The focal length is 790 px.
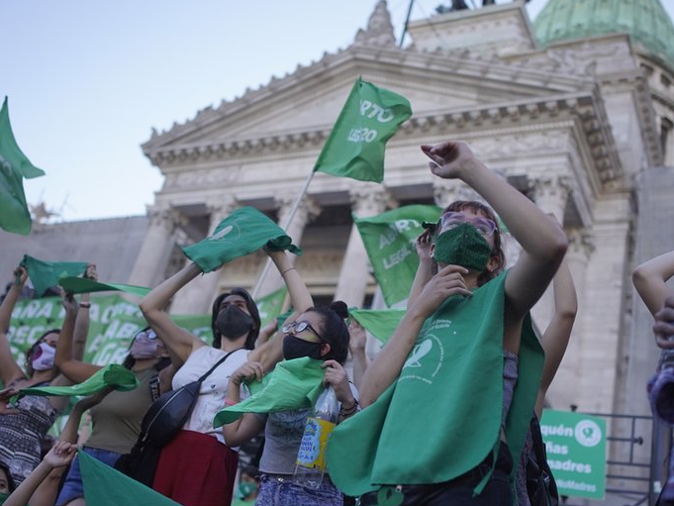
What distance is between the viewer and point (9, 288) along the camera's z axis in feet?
23.8

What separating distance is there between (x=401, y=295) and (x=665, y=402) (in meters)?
5.52

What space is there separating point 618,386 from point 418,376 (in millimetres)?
16944

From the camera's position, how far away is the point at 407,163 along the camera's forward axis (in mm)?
20148

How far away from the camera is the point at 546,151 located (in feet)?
59.3

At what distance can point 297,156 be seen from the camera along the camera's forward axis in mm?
22381

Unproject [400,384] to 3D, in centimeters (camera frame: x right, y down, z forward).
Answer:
(22, 46, 276)

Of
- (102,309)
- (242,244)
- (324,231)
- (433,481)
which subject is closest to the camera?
(433,481)

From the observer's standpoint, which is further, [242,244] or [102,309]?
[102,309]

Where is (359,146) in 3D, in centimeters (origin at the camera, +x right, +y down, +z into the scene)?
(23, -108, 792)

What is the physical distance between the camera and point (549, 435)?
36.1 feet

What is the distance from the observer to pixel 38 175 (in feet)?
27.1

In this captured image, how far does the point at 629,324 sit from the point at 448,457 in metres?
18.1

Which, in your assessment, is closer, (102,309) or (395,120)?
(395,120)

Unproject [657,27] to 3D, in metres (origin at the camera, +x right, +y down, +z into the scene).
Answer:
(15.30, -10.76, 36.61)

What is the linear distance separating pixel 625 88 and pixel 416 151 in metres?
7.56

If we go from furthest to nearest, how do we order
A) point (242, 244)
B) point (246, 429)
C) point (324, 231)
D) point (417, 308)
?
1. point (324, 231)
2. point (242, 244)
3. point (246, 429)
4. point (417, 308)

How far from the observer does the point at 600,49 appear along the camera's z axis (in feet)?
84.9

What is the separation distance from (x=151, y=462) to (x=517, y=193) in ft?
9.59

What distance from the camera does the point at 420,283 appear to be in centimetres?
339

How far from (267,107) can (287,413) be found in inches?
794

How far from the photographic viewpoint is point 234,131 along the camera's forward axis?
24.0 m
